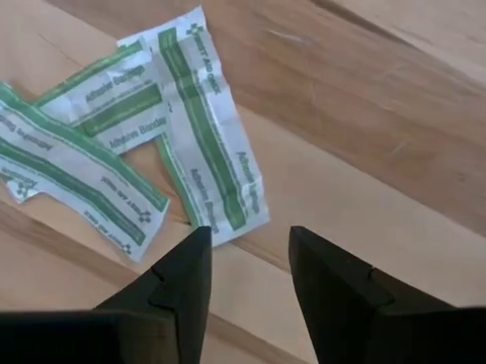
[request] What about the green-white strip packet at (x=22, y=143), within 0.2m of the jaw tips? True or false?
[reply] true
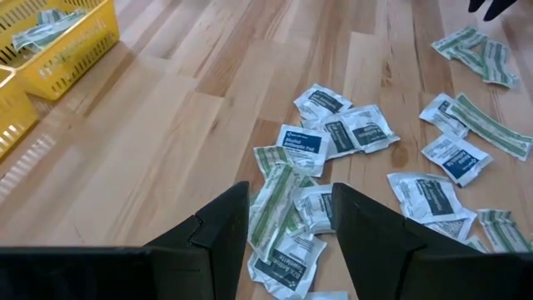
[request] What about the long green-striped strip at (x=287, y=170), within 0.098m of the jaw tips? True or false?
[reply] false
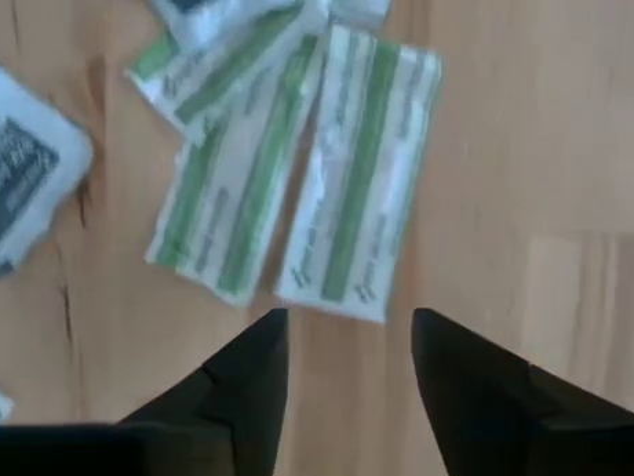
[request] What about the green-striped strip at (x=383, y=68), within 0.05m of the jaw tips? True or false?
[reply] false
